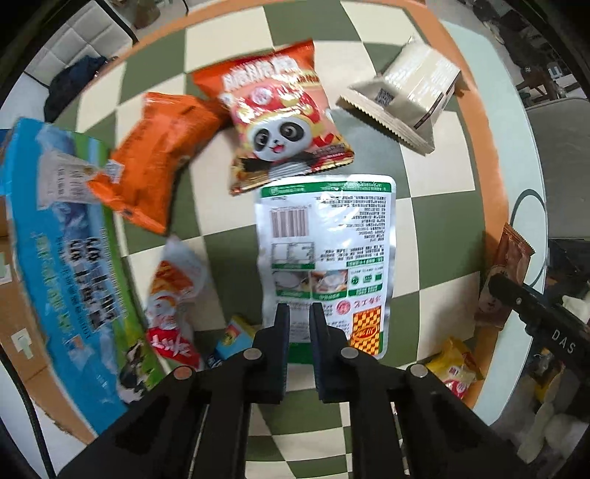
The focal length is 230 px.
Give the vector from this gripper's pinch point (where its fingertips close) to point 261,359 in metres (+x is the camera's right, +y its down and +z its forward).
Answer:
(-0.012, 0.003, -0.060)

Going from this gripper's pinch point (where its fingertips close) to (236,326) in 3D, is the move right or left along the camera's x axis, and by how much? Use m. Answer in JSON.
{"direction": "left", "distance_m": 0.041}

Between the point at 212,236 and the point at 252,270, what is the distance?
3.8cm

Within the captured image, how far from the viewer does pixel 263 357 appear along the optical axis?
72mm

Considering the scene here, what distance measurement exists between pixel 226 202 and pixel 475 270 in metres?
0.234

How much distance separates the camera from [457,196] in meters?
0.161

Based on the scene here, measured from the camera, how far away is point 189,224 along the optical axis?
15.3cm

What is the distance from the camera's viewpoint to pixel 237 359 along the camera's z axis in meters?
0.070

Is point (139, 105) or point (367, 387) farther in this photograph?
point (139, 105)

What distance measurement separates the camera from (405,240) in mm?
163

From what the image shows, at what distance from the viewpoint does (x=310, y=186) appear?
0.458 feet

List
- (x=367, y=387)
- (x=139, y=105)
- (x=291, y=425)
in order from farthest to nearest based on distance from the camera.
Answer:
(x=291, y=425)
(x=139, y=105)
(x=367, y=387)

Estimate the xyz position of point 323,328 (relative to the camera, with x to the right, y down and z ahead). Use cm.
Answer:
(1.2, 3.4, 9.4)

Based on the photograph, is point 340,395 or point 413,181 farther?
point 413,181

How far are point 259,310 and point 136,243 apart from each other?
115 mm

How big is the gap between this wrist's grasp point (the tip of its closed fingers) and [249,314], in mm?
51

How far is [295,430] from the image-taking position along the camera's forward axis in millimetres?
191

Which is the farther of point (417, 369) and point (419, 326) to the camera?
point (419, 326)

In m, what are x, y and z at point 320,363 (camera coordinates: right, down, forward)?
(0.009, 0.041, 0.075)

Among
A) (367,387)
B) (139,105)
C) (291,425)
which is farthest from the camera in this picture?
(291,425)

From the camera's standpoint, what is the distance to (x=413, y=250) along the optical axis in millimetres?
166

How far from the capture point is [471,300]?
178mm

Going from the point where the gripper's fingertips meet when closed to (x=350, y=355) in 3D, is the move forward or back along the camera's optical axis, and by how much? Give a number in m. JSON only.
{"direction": "back", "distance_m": 0.057}

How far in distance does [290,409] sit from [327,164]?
220 mm

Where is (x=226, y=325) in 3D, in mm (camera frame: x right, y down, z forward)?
(-55, 60, 166)

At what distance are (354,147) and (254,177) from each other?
0.077m

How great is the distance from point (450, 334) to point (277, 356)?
0.202m
